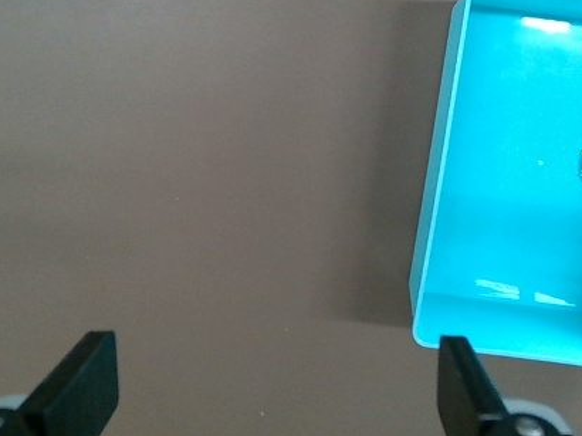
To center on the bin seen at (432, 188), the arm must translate right.
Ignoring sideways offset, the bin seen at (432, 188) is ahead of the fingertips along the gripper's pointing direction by 341 millimetres.
